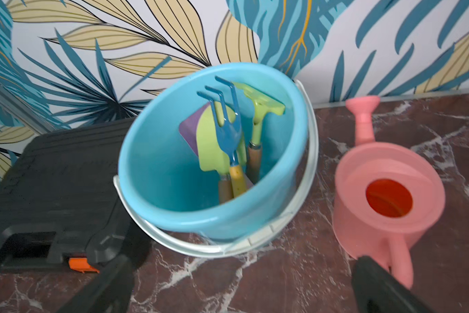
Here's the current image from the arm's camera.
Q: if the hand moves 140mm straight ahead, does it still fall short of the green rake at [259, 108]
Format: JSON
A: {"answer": true}
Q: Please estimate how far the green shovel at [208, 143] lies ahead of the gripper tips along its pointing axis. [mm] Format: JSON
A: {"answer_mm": 240}
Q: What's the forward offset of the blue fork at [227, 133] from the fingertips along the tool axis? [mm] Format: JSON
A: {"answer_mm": 226}
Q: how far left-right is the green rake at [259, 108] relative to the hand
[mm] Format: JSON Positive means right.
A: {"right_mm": 23}
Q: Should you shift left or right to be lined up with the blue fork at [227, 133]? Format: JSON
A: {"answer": "left"}
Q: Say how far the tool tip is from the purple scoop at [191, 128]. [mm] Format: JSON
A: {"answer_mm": 273}
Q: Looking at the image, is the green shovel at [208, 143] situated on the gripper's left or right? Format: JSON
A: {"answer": "left"}
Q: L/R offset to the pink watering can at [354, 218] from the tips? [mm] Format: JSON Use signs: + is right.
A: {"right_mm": 112}
